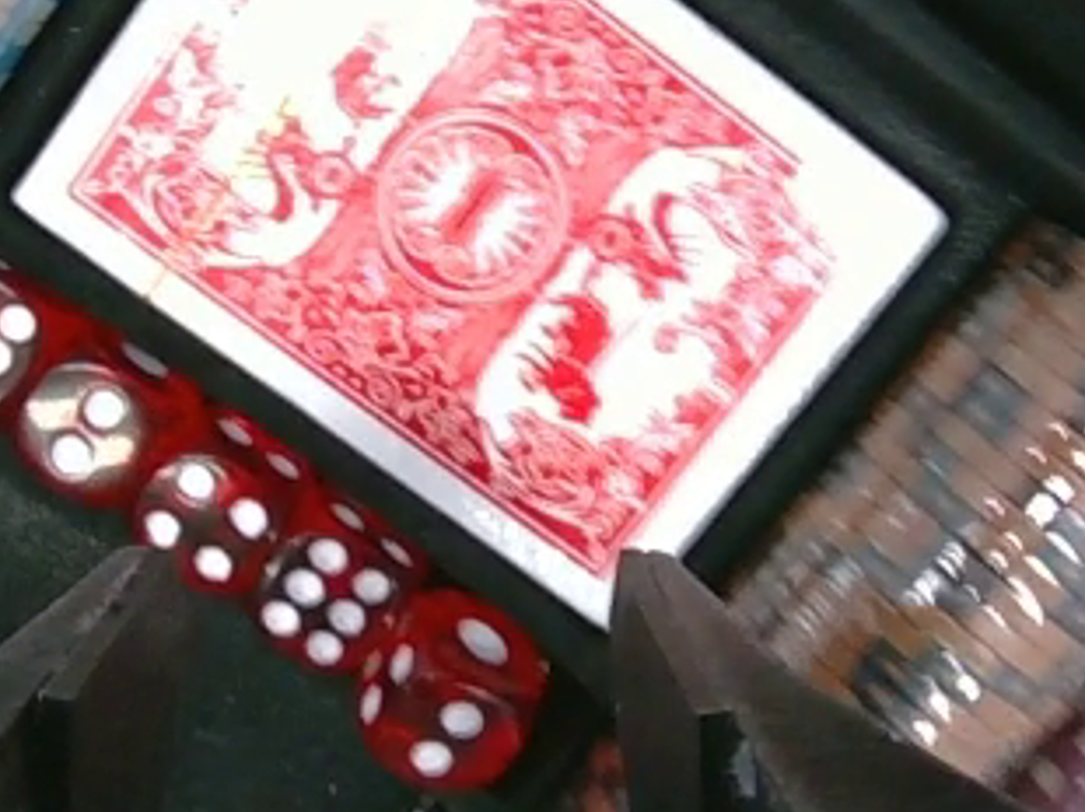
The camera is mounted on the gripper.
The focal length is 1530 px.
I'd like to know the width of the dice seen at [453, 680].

Around 21 mm across.

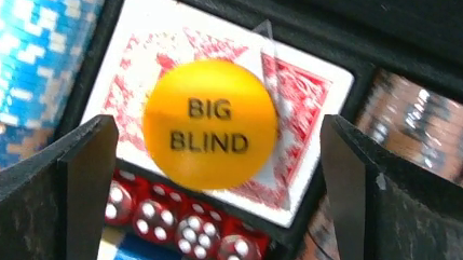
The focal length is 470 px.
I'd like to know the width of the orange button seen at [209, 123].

Around 48 mm across.

